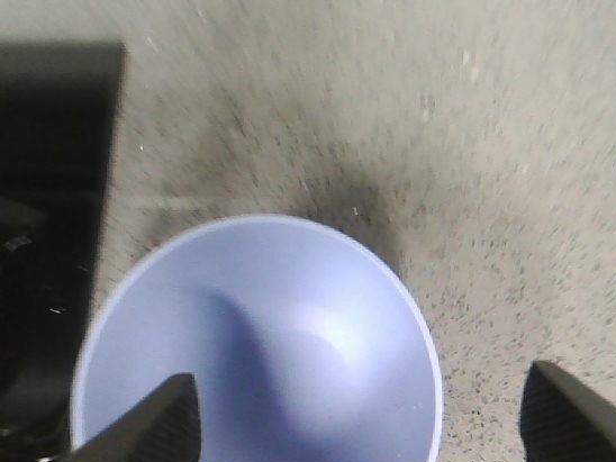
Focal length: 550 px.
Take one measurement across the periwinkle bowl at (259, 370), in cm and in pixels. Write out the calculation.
Real size ≈ 14.7 cm
Edges: (75, 377), (441, 377)
Size in the image = 441 - 75 = 366 px
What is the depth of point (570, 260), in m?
0.289
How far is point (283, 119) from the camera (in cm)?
32.2
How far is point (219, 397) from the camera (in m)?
0.277
